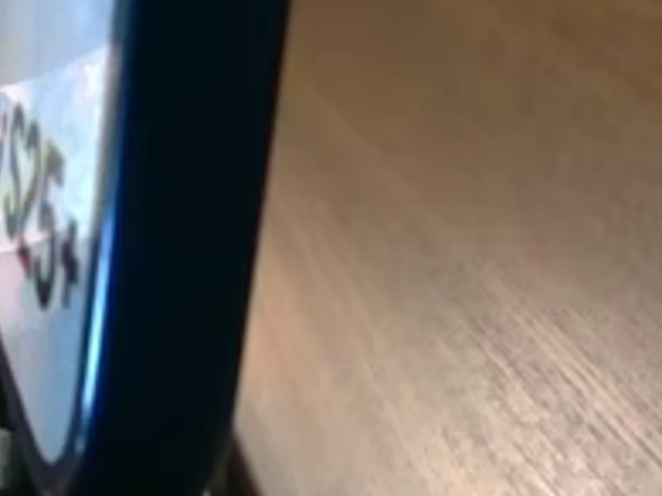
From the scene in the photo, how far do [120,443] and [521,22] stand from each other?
1.329 ft

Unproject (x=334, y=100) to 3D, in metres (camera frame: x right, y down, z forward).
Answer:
(0.000, -0.070, 0.537)

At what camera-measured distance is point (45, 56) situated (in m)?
0.06

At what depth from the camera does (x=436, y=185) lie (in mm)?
452

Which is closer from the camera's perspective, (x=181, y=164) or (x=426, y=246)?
(x=181, y=164)

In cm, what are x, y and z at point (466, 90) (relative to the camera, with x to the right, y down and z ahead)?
(5.0, -6.2, 45.6)

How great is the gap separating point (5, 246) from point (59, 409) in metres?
0.02

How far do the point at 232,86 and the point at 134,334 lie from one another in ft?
0.04

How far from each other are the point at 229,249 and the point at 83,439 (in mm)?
12

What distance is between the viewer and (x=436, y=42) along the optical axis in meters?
0.48

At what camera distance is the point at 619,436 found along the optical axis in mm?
347

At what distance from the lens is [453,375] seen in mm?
413

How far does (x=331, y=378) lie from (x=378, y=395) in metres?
0.03

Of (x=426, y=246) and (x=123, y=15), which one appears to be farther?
(x=426, y=246)

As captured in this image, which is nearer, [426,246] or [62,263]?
[62,263]

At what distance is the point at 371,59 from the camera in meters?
0.52

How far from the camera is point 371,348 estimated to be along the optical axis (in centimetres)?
45.7

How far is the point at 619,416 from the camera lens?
13.75 inches

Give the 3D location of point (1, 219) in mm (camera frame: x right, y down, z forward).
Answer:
(-23, -2, 76)

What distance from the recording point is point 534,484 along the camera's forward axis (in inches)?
14.47

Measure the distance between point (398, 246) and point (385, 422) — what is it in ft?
0.23
